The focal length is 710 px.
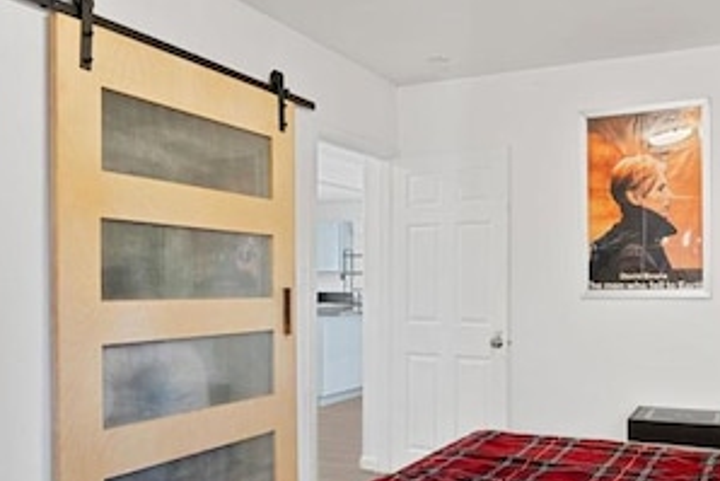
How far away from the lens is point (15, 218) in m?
2.57

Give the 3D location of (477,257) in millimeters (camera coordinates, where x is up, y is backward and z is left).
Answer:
(-114, -4525, -768)

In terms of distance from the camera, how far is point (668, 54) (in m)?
3.97

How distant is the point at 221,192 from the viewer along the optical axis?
334 centimetres

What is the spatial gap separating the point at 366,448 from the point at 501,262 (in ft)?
5.47

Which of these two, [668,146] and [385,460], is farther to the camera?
[385,460]

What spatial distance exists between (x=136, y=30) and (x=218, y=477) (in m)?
1.90

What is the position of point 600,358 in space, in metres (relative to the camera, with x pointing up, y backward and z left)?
(-0.70, -4.03, -1.44)

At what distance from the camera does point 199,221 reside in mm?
3204

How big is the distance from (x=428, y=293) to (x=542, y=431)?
3.83 ft

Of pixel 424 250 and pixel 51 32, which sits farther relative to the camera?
pixel 424 250

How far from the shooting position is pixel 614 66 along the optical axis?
414cm

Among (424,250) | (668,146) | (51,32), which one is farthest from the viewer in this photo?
(424,250)

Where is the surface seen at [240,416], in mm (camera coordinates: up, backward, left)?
(-819, -3323, 535)

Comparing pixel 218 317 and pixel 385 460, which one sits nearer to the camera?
pixel 218 317

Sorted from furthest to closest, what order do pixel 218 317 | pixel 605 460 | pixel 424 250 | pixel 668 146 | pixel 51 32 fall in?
pixel 424 250
pixel 668 146
pixel 218 317
pixel 51 32
pixel 605 460

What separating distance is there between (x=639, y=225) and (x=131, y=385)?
281 centimetres

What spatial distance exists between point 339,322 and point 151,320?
19.6 ft

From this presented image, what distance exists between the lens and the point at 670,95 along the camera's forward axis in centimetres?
394

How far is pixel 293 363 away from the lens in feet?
12.0

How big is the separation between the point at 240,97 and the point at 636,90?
2245 mm

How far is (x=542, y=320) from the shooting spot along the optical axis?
14.0ft

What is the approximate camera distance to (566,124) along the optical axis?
14.0 ft
